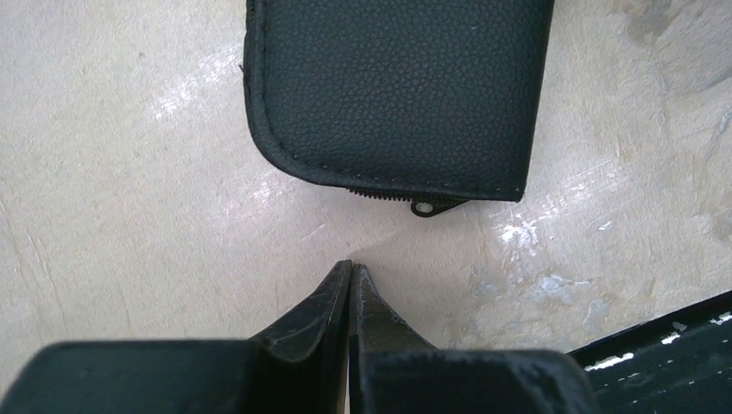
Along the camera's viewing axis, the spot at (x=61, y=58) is 15.0 cm out.
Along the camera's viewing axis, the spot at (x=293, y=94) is 11.4 cm out.
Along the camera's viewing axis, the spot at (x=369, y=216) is 14.8 cm out.
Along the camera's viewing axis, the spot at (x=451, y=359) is 3.3 cm out.
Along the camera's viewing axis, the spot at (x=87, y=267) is 16.5 cm out.
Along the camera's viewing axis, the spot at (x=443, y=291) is 15.0 cm out.
